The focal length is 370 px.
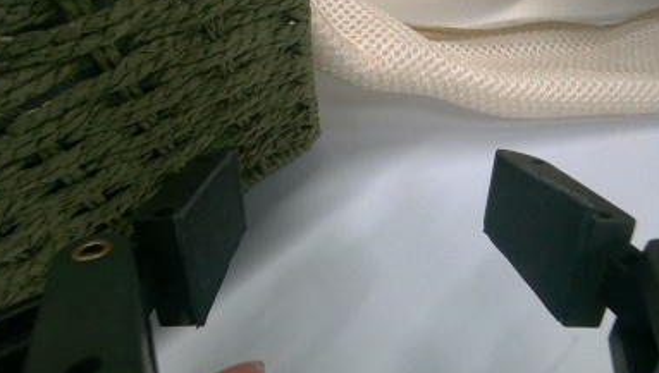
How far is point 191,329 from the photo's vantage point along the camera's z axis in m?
0.126

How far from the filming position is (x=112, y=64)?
0.083 metres

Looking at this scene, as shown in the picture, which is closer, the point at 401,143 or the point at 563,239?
the point at 563,239

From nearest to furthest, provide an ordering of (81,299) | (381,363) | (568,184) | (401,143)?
(81,299)
(568,184)
(381,363)
(401,143)

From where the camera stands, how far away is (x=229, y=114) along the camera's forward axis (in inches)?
4.51

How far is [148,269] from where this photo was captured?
0.241ft

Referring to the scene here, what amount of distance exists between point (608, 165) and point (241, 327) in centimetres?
16.8

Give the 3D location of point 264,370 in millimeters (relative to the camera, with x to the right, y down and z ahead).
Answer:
(-21, 58, 119)

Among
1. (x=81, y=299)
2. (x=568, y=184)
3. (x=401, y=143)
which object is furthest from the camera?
(x=401, y=143)

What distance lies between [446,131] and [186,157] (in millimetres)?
114

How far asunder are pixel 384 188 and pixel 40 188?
112mm

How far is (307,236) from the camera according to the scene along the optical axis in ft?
0.469

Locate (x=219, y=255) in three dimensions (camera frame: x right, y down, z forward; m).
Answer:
(-0.026, 0.016, 0.088)

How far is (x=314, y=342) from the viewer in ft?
0.406

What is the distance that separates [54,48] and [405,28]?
0.114 metres

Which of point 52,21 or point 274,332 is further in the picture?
point 274,332

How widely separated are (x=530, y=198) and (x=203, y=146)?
0.092 m

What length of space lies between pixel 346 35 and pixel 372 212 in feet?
0.224

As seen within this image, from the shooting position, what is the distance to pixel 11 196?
0.091 m

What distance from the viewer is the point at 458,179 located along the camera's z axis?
15.7cm

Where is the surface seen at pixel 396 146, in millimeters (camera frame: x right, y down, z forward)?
(30, -18, 166)

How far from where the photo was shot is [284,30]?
0.105 metres
